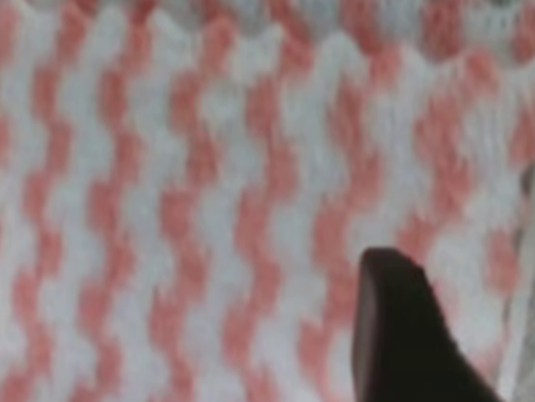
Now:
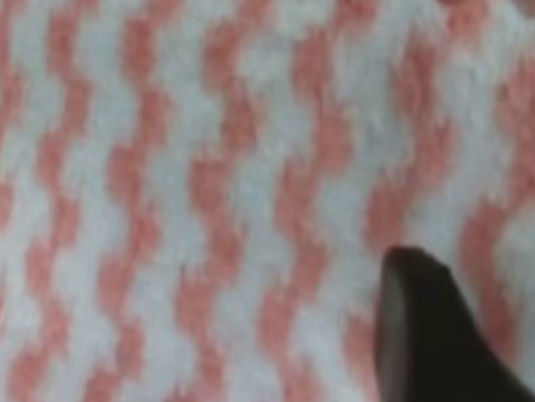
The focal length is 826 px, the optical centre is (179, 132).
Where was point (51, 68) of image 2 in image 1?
[34, 112]
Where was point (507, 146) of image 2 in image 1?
[425, 173]
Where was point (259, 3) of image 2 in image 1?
[215, 55]
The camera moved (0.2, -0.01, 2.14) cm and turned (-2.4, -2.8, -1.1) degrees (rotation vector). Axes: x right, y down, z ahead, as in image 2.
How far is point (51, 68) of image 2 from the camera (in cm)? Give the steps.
In image 1: (34, 112)
Lens distortion: small
Without the rotation = (34, 112) rotated by (2.4, 2.8, 1.1) degrees = (76, 75)
Disparity in x = 76 − 51 = 25 px
Pixels from centre = 76 − 179 = -103 px
Depth = (focal length × move right − pixels from centre × move ahead) / disparity = (826 × 0.2 − (-103) × 2.14) / 25 = (165.2 − (-220.42)) / 25 = 385.62 / 25 = 15.4 cm
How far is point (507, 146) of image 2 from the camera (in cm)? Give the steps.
In image 1: (425, 173)
Lens distortion: small
Without the rotation = (425, 173) rotated by (2.4, 2.8, 1.1) degrees = (469, 144)
Disparity in x = 469 − 507 = -38 px
Pixels from centre = 469 − 179 = 290 px
Depth = (focal length × move right − pixels from centre × move ahead) / disparity = (826 × 0.2 − 290 × 2.14) / (-38) = (165.2 − 620.6) / (-38) = -455.4 / (-38) = 12.0 cm
